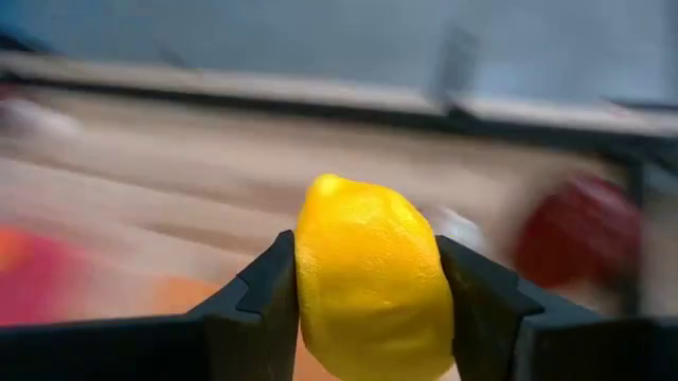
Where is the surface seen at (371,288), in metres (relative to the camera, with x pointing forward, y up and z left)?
(0.083, -0.023, -0.006)

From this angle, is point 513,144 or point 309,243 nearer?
point 309,243

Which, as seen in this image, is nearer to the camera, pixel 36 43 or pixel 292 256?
pixel 292 256

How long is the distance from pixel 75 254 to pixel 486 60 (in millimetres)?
465

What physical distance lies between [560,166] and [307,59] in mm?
266

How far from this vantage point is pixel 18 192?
40.5 centimetres

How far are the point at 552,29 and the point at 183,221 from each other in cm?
40.1

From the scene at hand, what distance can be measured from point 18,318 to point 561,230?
18.52 inches

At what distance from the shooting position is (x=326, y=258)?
0.283 feet

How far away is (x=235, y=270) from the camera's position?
1.053 feet

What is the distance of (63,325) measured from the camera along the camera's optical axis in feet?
0.118

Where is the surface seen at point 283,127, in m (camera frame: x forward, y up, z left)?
(0.351, 0.066, 0.063)

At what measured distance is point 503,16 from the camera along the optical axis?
0.335 metres

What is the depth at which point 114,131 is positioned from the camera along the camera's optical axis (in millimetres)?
398

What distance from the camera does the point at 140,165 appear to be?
377 mm

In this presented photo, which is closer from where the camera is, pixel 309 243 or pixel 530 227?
pixel 309 243

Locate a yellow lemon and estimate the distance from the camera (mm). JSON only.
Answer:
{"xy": [369, 277], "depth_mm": 84}

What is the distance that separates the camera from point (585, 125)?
279 mm
